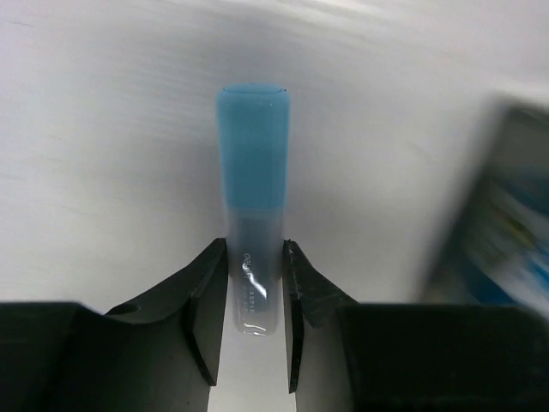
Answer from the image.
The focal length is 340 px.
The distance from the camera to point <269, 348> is 22.3 cm.
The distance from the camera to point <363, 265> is 18.9 cm.
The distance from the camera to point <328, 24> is 12.6 cm.
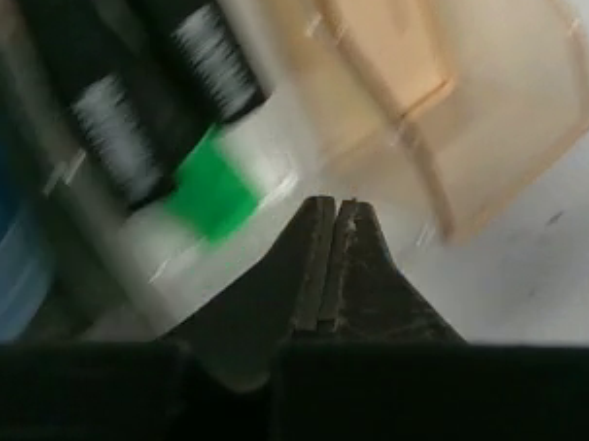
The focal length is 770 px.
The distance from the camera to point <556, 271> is 38.3 cm.
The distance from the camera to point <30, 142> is 18.0 cm.
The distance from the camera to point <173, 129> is 21.7 cm.
